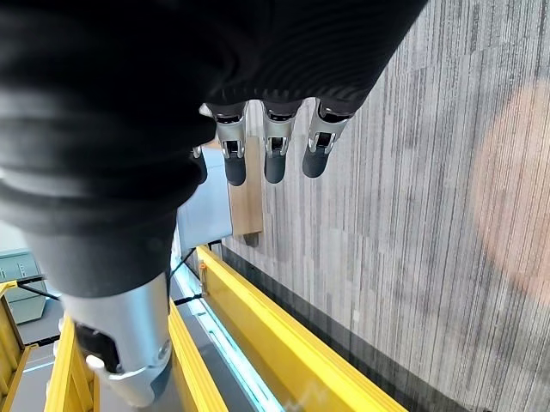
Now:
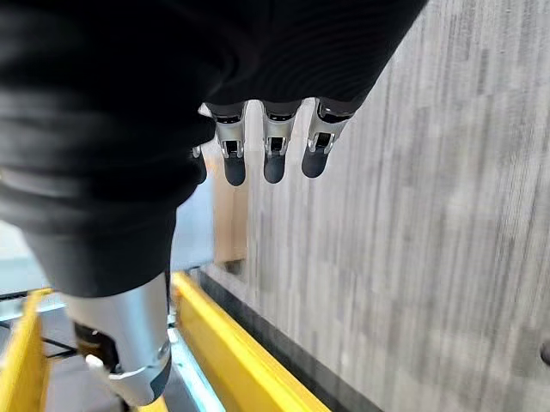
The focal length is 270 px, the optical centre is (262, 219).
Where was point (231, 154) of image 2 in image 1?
on the gripper
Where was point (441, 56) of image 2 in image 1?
[435, 18]
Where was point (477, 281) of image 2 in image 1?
[473, 233]
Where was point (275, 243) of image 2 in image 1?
[289, 214]
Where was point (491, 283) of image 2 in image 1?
[485, 235]
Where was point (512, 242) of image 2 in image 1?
[504, 193]
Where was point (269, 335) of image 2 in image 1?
[288, 299]
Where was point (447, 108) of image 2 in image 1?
[442, 69]
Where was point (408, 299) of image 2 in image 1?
[411, 256]
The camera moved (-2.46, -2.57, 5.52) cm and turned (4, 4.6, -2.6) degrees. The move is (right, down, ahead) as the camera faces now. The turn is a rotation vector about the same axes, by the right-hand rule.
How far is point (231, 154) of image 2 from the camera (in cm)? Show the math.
Match in image 1: it moves with the camera, so can't triangulate
Estimated depth ~ 16.9 cm
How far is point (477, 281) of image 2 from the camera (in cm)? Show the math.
Match in image 1: (473, 233)
Lens distortion: small
Without the rotation = (473, 233) rotated by (-4, -4.6, 2.6) degrees = (440, 259)
Shift in x = 440 - 477 = -37 px
Pixels from centre = 440 - 262 = 178 px
Depth = (focal length * move right - pixels from centre * move ahead) / shift = (270 * (-2.46) - 178 * 5.52) / (-37) = (-664.2 - 982.56) / (-37) = -1646.76 / (-37) = 44.5 cm
